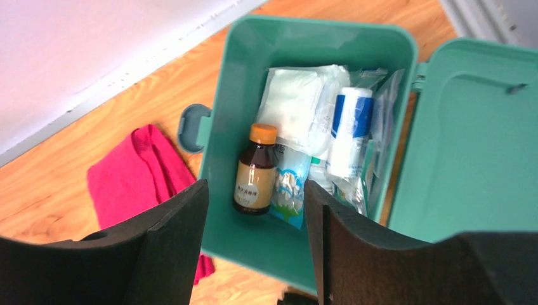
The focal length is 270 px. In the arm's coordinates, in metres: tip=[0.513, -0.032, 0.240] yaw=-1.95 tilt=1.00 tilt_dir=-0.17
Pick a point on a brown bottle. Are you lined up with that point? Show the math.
Brown bottle: at (254, 181)
Spot straight below the gripper: (310, 182)
Offset right in the picture ≈ -0.051 m
Offset up in the picture ≈ 0.002 m
Picture right, in the arm's axes = (cos(yaw), sin(yaw)) = (cos(-1.95), sin(-1.95)) = (-0.370, -0.929)
Picture up, in the arm's axes = (-sin(yaw), cos(yaw)) = (0.929, -0.370)
Move = offset right × picture right + offset up × picture up = -0.051 × (-0.370, -0.929) + 0.002 × (0.929, -0.370) = (0.021, 0.047) m
Target = tip + move = (0.513, -0.032) + (0.021, 0.047) = (0.534, 0.015) m
Distance to move = √(0.021² + 0.047²) = 0.051 m
Lined up (within 0.02 m)? 0.051 ≥ 0.02, so no
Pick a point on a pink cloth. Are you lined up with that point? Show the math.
Pink cloth: at (141, 174)
Spot straight below the gripper: (310, 182)
Offset right in the picture ≈ -0.241 m
Offset up in the picture ≈ 0.011 m
Picture right, in the arm's axes = (cos(yaw), sin(yaw)) = (cos(-1.95), sin(-1.95)) = (-0.370, -0.929)
Picture up, in the arm's axes = (-sin(yaw), cos(yaw)) = (0.929, -0.370)
Move = offset right × picture right + offset up × picture up = -0.241 × (-0.370, -0.929) + 0.011 × (0.929, -0.370) = (0.099, 0.220) m
Target = tip + move = (0.513, -0.032) + (0.099, 0.220) = (0.612, 0.188) m
Distance to move = √(0.099² + 0.220²) = 0.241 m
Lined up (within 0.02 m)? 0.241 ≥ 0.02, so no
